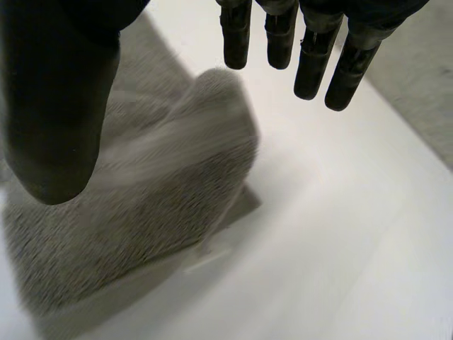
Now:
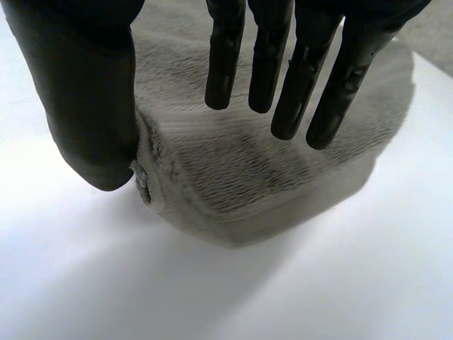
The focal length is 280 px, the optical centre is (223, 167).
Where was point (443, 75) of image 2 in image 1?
[363, 81]
